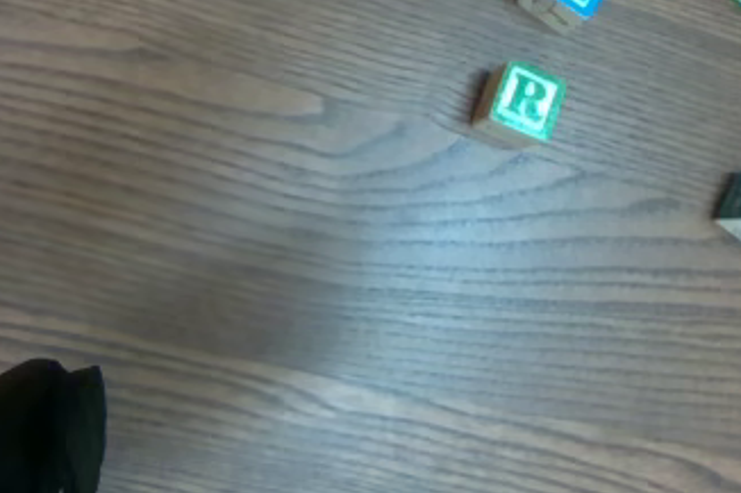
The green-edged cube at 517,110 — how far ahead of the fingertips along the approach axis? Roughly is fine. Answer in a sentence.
Depth-wise, along the approach, the green-edged cube at 517,110 lies in front of the fingers by 23 centimeters.
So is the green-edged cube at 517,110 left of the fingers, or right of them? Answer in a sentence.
Relative to my fingers, the green-edged cube at 517,110 is on my right.
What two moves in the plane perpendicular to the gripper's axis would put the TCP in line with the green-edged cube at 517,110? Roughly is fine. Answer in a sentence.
Aligning the claw with the green-edged cube at 517,110 in the tool frame takes 4 centimeters to the right and 6 centimeters down.
